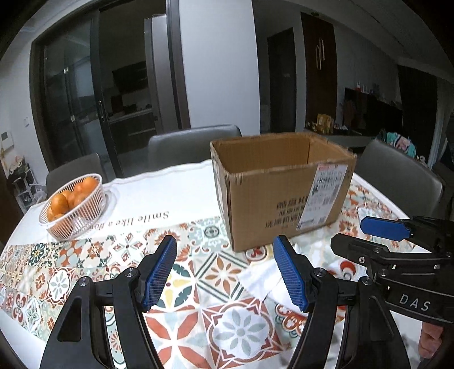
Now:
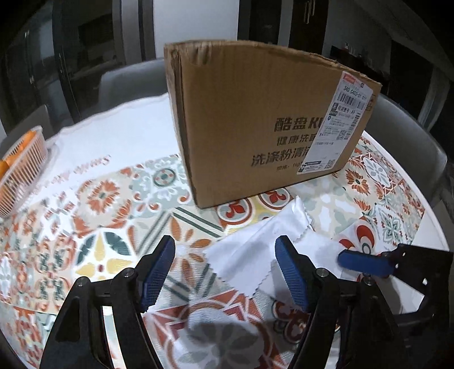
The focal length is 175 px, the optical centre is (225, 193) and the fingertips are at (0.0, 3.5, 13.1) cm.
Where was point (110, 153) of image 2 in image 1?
[168, 210]
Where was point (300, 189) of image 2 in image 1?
[300, 239]
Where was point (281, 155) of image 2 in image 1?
[283, 220]
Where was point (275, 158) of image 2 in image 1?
[279, 222]
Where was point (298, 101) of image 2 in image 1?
[289, 191]
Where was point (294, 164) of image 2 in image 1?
[293, 224]
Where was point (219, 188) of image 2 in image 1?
[247, 240]
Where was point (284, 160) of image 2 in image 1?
[285, 222]
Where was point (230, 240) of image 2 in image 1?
[253, 269]
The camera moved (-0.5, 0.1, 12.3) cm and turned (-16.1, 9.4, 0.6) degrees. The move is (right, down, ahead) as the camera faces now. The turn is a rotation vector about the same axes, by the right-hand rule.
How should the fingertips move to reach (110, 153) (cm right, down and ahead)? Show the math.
Match in image 1: (168, 210)
Lens distortion: too large to triangulate
Estimated depth ≈ 24.3 cm
Right of the camera ≈ -19.3 cm
Down from the camera ≈ -6.6 cm
Offset = (right, down, depth) − fingertips = (-19.3, -6.6, 24.3) − (0.0, 3.5, 13.1) = (-19.3, -10.1, 11.2) cm
If I closed now, would that point be between the fingertips? no
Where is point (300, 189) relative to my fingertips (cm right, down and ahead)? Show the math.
Match in image 1: (300, 239)
Lens distortion: too large to triangulate
Estimated depth ≈ 20.4 cm
Right of the camera ≈ 9.4 cm
Down from the camera ≈ -0.5 cm
Offset = (right, down, depth) − fingertips = (9.4, -0.5, 20.4) − (0.0, 3.5, 13.1) = (9.4, -4.0, 7.3) cm
If I closed now, would that point be between the fingertips? no
